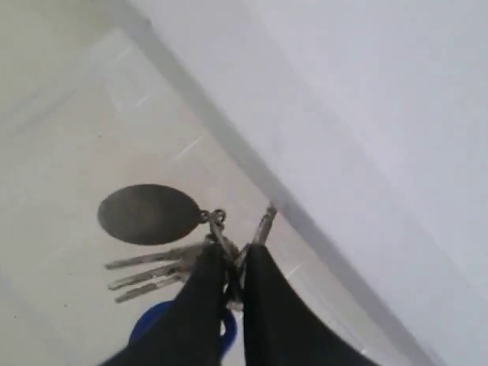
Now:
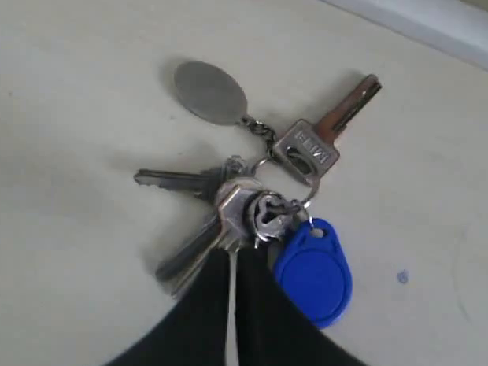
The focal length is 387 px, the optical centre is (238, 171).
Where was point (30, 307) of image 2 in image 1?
out of view
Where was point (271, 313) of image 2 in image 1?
on the gripper
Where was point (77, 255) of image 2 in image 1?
out of view
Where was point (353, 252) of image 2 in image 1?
out of view
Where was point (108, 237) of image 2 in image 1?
out of view
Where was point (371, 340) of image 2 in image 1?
out of view
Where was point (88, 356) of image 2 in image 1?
out of view
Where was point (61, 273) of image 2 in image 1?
out of view
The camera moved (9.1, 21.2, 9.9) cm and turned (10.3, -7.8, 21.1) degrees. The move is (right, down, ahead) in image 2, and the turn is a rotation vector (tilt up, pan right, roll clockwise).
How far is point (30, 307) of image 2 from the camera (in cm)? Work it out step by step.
In image 1: out of view, so can't triangulate
Depth by eye ≈ 14.9 cm
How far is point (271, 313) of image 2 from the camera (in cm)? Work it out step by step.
In image 1: it moves with the camera, so can't triangulate
Depth by eye ≈ 8.0 cm
